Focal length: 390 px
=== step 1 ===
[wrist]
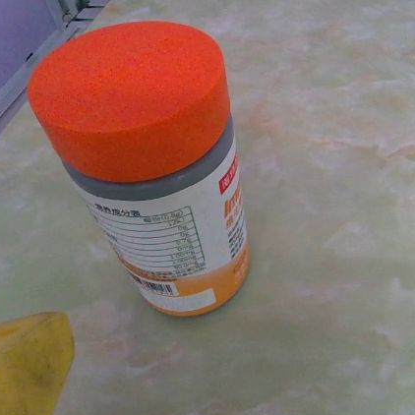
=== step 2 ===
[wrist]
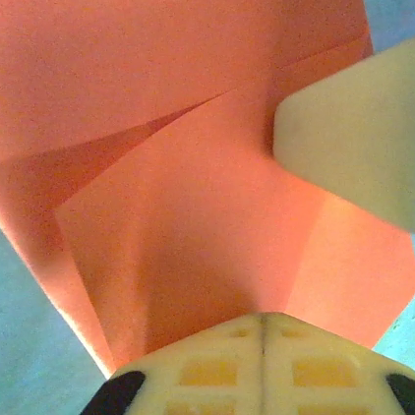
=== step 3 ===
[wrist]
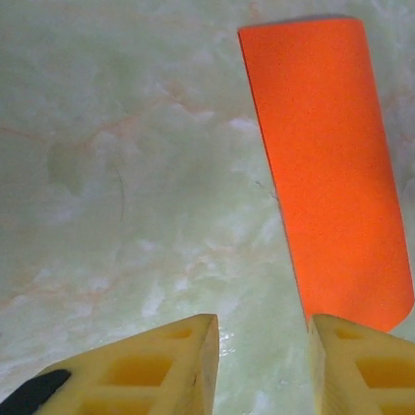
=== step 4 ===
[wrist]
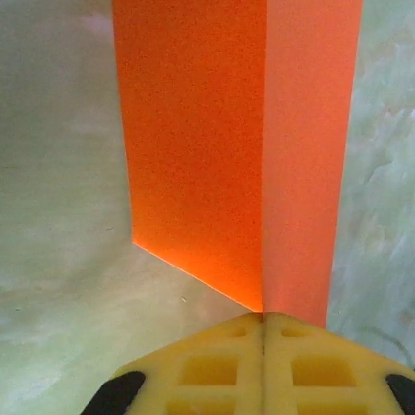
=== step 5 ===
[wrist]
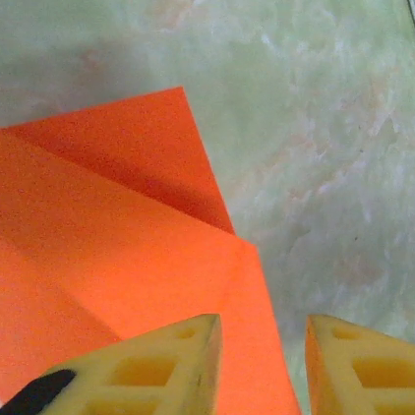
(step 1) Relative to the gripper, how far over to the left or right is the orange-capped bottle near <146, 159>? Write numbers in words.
Three centimetres to the left
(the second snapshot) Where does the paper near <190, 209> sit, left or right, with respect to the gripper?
Left
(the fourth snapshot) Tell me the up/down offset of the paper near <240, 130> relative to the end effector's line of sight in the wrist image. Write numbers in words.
Four centimetres up
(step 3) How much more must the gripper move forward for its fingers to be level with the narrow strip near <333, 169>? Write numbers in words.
Fourteen centimetres
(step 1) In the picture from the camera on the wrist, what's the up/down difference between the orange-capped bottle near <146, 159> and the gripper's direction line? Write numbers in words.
Three centimetres up
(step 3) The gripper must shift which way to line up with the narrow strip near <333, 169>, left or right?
Right
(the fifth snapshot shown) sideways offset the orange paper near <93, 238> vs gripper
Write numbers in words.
Six centimetres to the left
